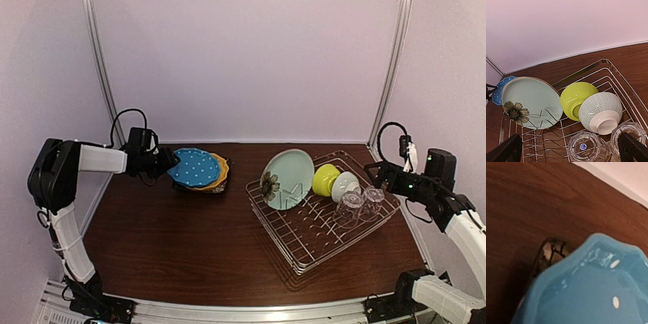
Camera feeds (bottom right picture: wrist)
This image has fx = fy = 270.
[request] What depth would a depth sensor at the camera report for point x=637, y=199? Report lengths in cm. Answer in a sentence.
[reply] It's 35.0 centimetres away.
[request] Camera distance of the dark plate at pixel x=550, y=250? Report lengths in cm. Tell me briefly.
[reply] Around 19.0 centimetres.
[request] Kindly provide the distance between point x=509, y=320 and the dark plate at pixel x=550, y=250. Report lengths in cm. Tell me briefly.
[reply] About 5.7 centimetres apart.
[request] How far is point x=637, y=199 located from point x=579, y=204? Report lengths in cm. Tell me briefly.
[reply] Approximately 11.7 centimetres.
